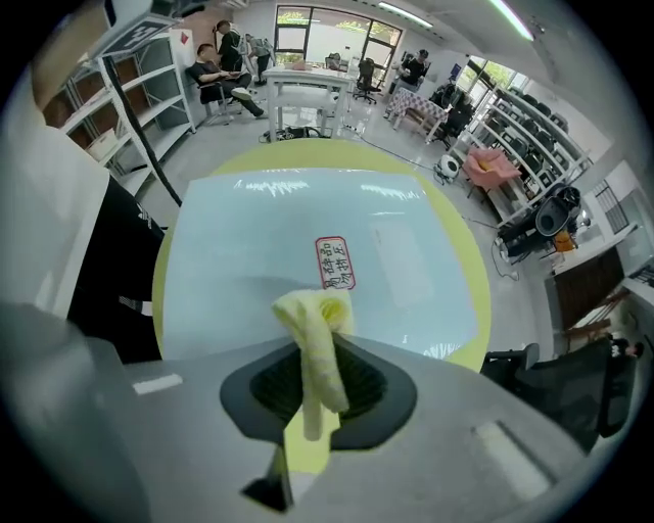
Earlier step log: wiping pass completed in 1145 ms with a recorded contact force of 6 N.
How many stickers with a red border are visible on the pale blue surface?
One.
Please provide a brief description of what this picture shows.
A fisheye view from a gripper shows a yellowish cloth held above a round yellow table with a pale blue sheet and a red-bordered sticker, in a workshop with shelves, chairs and people in the background.
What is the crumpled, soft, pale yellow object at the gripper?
A cloth.
What distance is there between point (351, 207) and the point at (255, 236)? Round it.
Approximately 10 centimetres.
How much more distant from the viewpoint is point (351, 207) than the point at (255, 236)? Round it.
That's about 3 centimetres.
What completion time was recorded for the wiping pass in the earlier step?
The wiping pass was recorded as completed in 1145 ms.
